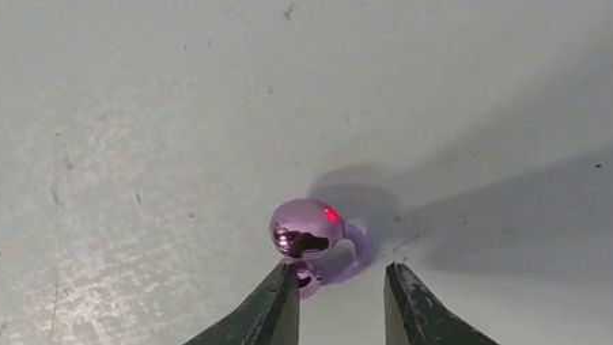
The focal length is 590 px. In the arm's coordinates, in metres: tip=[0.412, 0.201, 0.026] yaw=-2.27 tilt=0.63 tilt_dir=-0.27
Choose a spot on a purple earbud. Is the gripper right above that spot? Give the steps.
Purple earbud: at (307, 226)
Where the gripper would land: (352, 260)
Gap right in the image ≈ -0.011 m
Gap up in the image ≈ 0.010 m
Image right, in the arm's axes = (cos(yaw), sin(yaw)) = (cos(-2.27), sin(-2.27)) = (-0.644, -0.765)
Image up, in the arm's axes = (-sin(yaw), cos(yaw)) = (0.765, -0.644)
Move = gap right × image right + gap up × image up = -0.011 × (-0.644, -0.765) + 0.010 × (0.765, -0.644) = (0.015, 0.002) m
Target = tip + move = (0.412, 0.201) + (0.015, 0.002) = (0.427, 0.203) m
Distance to move = √(0.015² + 0.002²) = 0.015 m
Lined up (within 0.02 m)? 0.015 < 0.02, so yes
